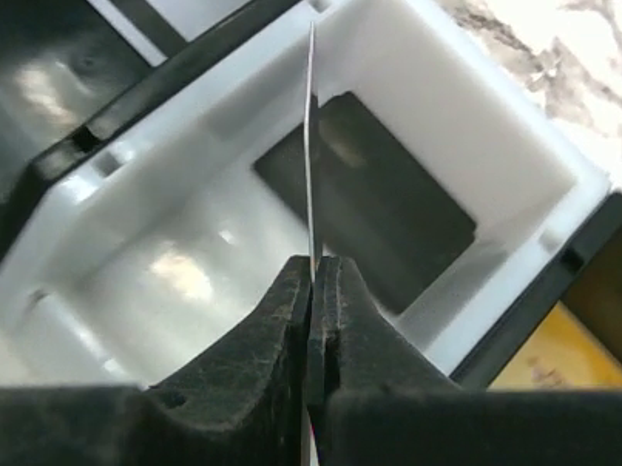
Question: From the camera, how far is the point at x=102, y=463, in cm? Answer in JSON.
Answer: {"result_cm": 3.3}

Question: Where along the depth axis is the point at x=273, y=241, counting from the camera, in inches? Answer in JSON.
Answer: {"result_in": 11.1}

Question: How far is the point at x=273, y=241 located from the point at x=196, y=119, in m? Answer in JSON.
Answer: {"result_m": 0.085}

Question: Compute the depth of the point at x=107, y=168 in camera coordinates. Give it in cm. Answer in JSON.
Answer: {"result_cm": 19.9}

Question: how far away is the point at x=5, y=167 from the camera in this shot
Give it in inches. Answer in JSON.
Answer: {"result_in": 10.6}

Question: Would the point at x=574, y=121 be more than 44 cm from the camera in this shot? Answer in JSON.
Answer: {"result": false}

